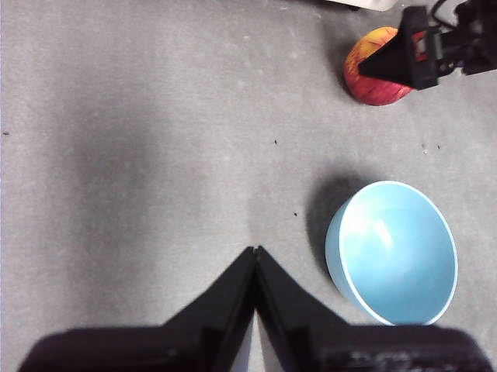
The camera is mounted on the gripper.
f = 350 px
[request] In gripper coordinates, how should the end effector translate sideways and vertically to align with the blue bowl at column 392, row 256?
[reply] 5.2in right, 4.4in down
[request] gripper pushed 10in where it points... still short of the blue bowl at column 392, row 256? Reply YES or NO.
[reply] NO
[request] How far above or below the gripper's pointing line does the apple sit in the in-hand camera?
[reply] 1.4in up
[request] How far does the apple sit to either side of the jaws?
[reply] 4.9in right
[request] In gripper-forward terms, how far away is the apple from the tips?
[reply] 10.6in
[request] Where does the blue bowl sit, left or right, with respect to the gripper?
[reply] right
